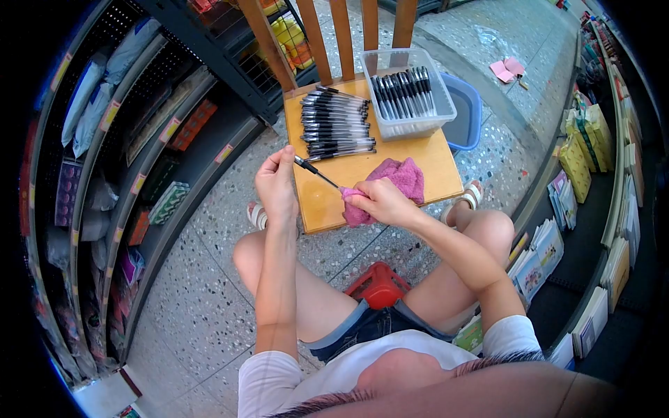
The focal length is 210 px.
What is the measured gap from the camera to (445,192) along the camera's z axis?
0.43 m

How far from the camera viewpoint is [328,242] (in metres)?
0.84

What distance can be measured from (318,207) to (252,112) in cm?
50.0

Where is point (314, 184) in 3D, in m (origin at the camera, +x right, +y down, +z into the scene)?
(-0.083, -0.076, 0.585)

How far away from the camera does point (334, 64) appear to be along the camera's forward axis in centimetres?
50.1

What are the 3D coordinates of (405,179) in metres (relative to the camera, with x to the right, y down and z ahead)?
(0.124, -0.066, 0.418)

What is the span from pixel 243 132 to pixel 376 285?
76.6 centimetres

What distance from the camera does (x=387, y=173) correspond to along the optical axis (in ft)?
1.44

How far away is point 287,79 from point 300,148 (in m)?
0.19

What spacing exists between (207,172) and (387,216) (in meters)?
0.80

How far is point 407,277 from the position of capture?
81.6 cm

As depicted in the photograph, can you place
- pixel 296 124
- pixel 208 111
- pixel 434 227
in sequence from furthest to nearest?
pixel 208 111 → pixel 296 124 → pixel 434 227

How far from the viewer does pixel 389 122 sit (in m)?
0.34

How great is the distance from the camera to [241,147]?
34.44 inches

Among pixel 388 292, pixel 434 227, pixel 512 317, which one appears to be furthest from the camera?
pixel 388 292

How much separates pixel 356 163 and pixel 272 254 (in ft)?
0.84

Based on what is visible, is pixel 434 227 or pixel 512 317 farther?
pixel 434 227

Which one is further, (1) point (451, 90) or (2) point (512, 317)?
(1) point (451, 90)

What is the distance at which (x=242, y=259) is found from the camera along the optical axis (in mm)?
380

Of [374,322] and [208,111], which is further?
[208,111]

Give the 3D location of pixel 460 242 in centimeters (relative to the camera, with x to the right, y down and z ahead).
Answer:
(19.3, 5.0, 31.6)

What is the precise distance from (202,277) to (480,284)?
1.12 m

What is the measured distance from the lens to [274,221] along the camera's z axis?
0.31m
